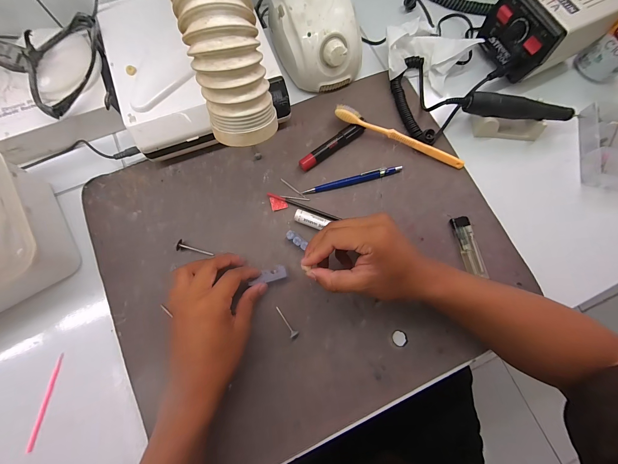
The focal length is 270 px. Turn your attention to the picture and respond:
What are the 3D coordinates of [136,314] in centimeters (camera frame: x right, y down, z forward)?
(-20.2, 9.6, 31.6)

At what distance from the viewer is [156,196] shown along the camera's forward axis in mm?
355

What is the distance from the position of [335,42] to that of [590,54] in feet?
1.244

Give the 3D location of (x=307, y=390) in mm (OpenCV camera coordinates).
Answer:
(-2, 178, 303)

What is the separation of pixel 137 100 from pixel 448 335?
45.4cm

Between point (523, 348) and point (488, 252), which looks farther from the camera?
point (488, 252)

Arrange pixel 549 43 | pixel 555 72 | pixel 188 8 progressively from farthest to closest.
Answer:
pixel 555 72
pixel 549 43
pixel 188 8

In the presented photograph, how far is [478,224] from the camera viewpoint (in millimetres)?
348

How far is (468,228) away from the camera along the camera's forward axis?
342 millimetres

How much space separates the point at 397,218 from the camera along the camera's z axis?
0.352m

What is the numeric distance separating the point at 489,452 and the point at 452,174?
54.7 centimetres

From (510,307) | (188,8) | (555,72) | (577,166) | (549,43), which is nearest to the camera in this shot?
(188,8)

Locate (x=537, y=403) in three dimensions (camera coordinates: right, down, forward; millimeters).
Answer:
(400, 299, 472)

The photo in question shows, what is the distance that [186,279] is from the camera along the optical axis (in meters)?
0.277

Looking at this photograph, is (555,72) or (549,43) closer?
(549,43)

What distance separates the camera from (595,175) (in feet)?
1.175

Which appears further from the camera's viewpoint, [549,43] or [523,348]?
[549,43]

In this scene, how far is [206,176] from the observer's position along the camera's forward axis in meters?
0.363

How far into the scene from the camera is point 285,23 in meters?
0.349

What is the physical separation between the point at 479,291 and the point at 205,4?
13.14 inches

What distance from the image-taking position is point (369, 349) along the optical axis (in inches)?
12.36

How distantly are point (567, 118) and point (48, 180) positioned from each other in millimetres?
692

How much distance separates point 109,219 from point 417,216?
0.394m
